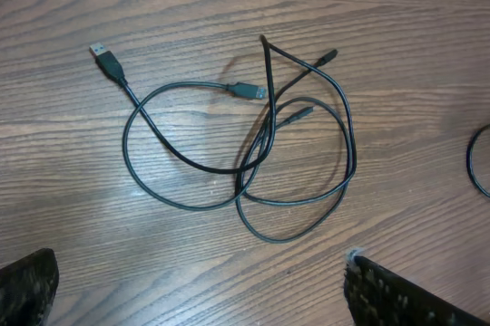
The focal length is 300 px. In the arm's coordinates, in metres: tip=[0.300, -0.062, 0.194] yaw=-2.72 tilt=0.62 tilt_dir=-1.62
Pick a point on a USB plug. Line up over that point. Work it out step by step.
USB plug: at (102, 56)
Spot straight below the gripper: (139, 214)
Gap right in the image ≈ -0.040 m
Gap up in the image ≈ 0.150 m
Image right, in the arm's axes = (cos(yaw), sin(yaw)) = (cos(-2.72), sin(-2.72)) = (-0.912, -0.409)
Image up, in the arm's axes = (-sin(yaw), cos(yaw)) = (0.409, -0.912)
Move = gap right × image right + gap up × image up = -0.040 × (-0.912, -0.409) + 0.150 × (0.409, -0.912) = (0.098, -0.120) m
New position = tip + move = (0.300, -0.062) + (0.098, -0.120) = (0.398, -0.182) m
Length of the move = √(0.098² + (-0.120)²) = 0.155 m
Lined up to begin with (within 0.02 m)? 0.155 ≥ 0.02, so no
